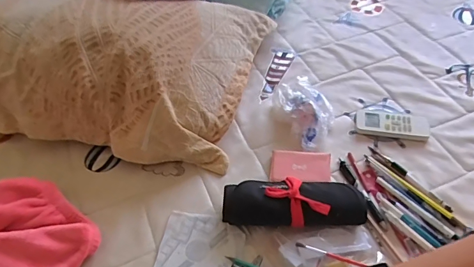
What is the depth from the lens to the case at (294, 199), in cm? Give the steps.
Opposite edges: (223, 203), (366, 203)
Actual size parallel to the image plane ≈ 22.2 cm
Size in pixels = 366 - 223 = 143 px
Focal length ≈ 390 px
Depth = focal length × actual size / size in pixels = 390 × 22.2 / 143 = 60.5 cm
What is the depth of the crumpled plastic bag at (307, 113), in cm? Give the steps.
Opposite edges: (279, 84), (322, 148)
Actual size parallel to the image plane ≈ 14.6 cm
Size in pixels = √((322 - 279)² + (148 - 84)²) = 77 px
Depth = focal length × actual size / size in pixels = 390 × 14.6 / 77 = 73.9 cm
